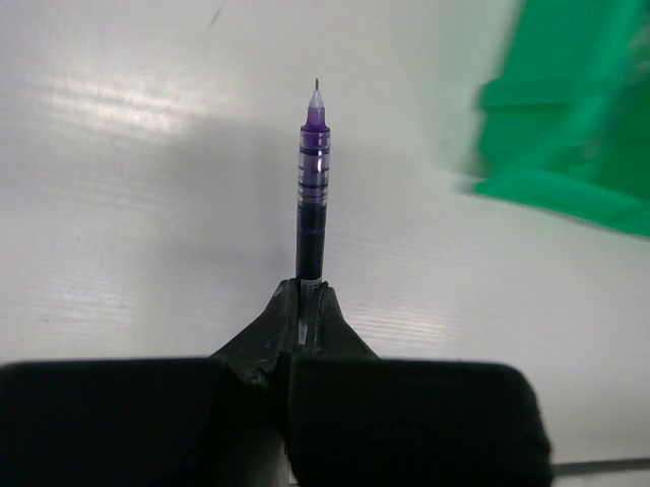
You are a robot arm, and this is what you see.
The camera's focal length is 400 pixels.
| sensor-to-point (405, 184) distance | 22.9 cm |
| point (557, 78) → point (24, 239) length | 26.4 cm |
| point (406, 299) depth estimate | 25.1 cm |
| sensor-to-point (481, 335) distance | 27.6 cm |
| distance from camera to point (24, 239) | 18.3 cm |
